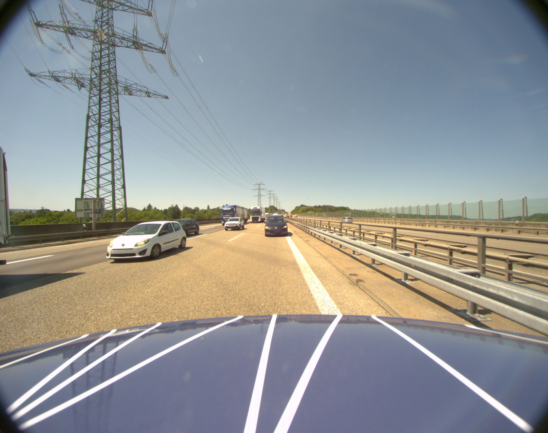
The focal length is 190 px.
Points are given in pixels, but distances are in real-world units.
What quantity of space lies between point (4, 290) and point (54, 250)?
940 centimetres

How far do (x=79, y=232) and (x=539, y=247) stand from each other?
31.7 metres

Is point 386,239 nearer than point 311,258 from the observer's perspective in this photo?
No

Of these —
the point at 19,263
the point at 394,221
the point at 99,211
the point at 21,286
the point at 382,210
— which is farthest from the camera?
the point at 382,210

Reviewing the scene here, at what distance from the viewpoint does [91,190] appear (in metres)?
43.2

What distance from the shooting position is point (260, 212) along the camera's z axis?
45063mm

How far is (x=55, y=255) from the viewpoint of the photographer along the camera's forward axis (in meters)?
9.77

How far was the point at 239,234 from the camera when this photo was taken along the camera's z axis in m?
17.8

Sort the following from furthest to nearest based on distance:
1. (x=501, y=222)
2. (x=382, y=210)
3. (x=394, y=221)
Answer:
(x=382, y=210), (x=394, y=221), (x=501, y=222)

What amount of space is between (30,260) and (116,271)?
642 centimetres

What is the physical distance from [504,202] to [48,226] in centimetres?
4163

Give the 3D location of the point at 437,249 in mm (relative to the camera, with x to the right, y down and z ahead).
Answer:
(5115, 957, 6065)

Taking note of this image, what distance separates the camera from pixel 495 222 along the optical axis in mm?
21112

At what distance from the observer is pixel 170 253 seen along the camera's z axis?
9.51 metres

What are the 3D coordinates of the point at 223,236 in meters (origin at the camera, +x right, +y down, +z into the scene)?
(-4.53, 1.56, 16.94)

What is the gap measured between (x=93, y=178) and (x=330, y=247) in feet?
184

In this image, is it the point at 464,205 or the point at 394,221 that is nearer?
the point at 464,205

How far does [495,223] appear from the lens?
832 inches

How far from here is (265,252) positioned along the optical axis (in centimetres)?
884

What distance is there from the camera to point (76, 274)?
624 cm

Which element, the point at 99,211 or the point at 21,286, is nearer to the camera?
the point at 21,286

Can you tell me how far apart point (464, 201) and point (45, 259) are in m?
38.5

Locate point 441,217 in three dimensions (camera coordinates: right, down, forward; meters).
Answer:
(24.69, -0.24, 28.53)
